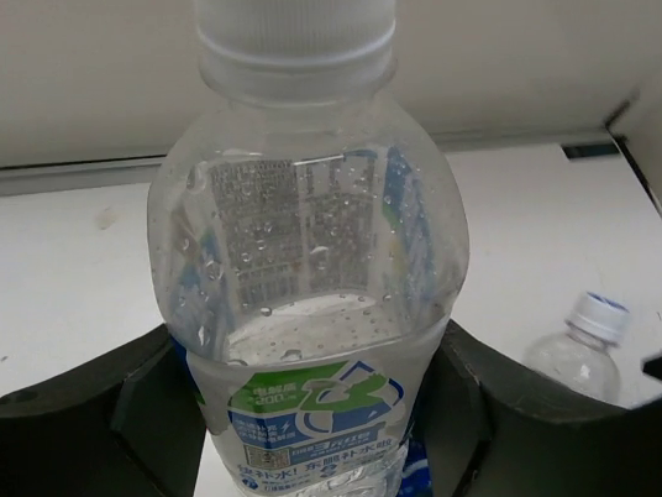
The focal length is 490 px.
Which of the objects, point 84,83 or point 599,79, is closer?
point 84,83

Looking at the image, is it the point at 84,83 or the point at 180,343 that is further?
the point at 84,83

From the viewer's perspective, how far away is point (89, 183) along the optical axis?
646 mm

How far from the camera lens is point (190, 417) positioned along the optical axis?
118 mm

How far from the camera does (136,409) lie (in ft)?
0.283

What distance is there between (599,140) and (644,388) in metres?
0.432

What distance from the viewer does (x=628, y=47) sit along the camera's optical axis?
2.303ft

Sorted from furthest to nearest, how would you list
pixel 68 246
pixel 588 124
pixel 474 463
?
pixel 588 124, pixel 68 246, pixel 474 463

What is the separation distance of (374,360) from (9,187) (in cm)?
68.2

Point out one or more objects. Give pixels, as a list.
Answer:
- clear plastic bottle [308,265]

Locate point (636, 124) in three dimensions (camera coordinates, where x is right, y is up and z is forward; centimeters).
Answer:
(55.2, 22.4, 86.7)

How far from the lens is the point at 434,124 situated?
76.0 centimetres

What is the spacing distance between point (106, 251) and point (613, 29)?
737 millimetres

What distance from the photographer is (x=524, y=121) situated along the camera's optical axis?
806mm

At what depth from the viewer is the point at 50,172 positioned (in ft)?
2.116

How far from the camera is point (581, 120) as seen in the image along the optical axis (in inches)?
32.84

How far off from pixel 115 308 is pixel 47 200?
18.1 centimetres

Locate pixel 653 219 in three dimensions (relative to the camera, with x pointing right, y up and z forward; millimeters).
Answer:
(516, 46, 765)
